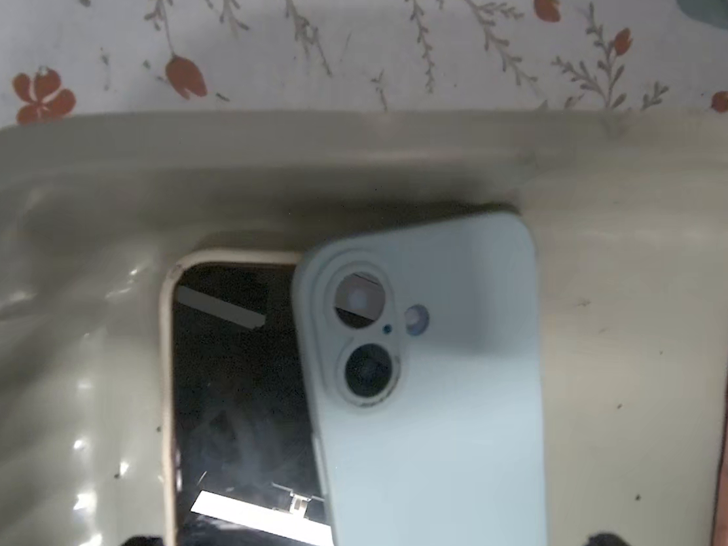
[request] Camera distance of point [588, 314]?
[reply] Its depth is about 5.8 inches.
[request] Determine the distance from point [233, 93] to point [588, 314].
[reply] Somewhere around 5.1 inches.
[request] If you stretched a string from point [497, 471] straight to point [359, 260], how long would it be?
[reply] It comes to 3.0 inches.
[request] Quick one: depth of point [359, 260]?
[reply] The depth is 4.5 inches.
